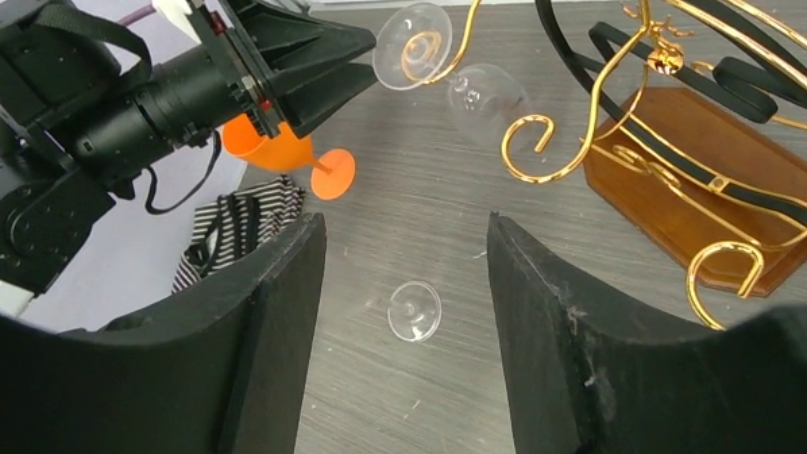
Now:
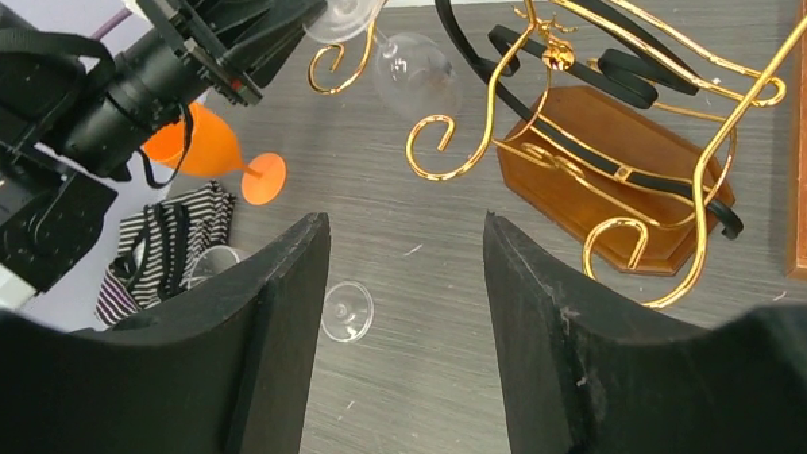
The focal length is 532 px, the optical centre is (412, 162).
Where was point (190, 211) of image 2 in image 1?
[261, 203]
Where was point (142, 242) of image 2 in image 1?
[215, 231]
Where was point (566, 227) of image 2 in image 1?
[652, 237]
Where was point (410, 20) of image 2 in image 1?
[486, 19]
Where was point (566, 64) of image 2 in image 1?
[673, 68]
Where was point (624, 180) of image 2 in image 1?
[719, 191]
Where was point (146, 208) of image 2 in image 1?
[219, 198]
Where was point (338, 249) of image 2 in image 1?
[407, 248]
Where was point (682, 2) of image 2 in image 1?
[784, 3]
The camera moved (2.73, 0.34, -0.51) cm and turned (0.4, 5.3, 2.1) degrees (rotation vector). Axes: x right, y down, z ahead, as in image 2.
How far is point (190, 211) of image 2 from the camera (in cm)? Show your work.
Same point in image 1: (261, 203)
Lens distortion: small
Without the rotation = (261, 203) rotated by (-0.4, -5.3, -2.1) degrees = (208, 215)
Shift in x = 208 - 190 = 18 px
Pixels from centre = 208 - 412 = -204 px
Depth = (focal length * move right - pixels from centre * move ahead) / shift = (532 * 2.73 - (-204) * (-0.51)) / 18 = (1452.36 - 104.04) / 18 = 1348.32 / 18 = 74.9 cm
